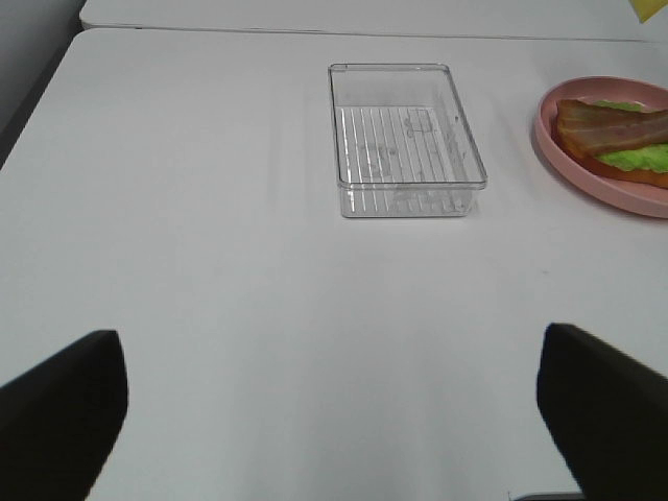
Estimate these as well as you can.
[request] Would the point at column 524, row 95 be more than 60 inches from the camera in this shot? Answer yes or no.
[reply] No.
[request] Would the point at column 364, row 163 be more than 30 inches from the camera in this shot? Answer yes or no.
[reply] No.
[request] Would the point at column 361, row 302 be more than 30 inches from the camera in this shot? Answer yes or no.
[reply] No.
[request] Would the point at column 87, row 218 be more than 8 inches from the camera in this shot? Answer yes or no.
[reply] Yes.
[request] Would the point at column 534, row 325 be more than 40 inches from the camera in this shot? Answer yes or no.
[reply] No.
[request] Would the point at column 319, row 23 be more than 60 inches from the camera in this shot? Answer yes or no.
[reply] No.
